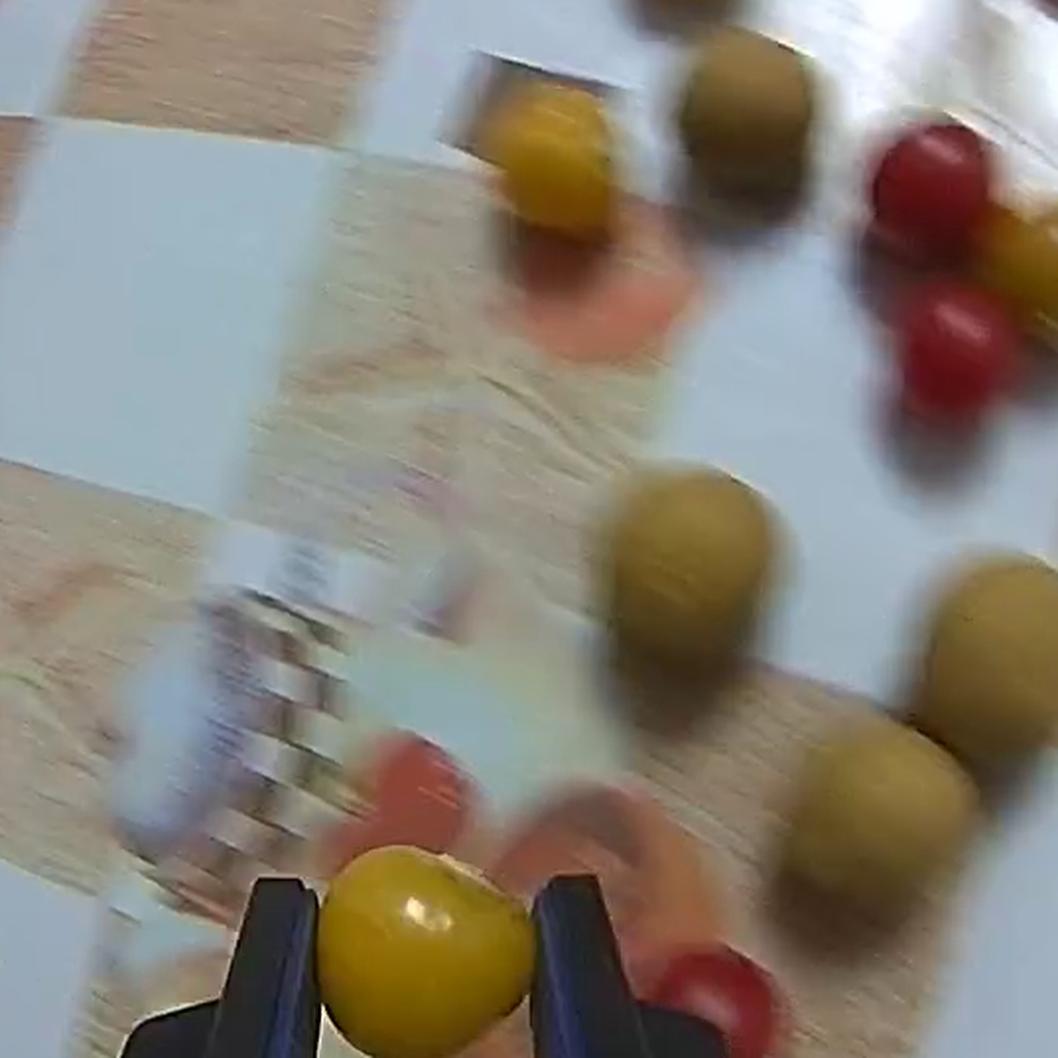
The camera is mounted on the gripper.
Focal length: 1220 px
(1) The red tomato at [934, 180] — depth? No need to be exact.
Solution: 15 cm from the camera.
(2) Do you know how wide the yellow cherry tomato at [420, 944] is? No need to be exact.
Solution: Best guess: 2 cm.
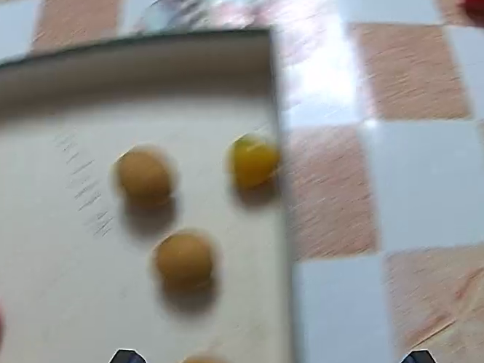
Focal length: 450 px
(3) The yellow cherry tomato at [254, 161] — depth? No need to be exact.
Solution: 19 cm from the camera.
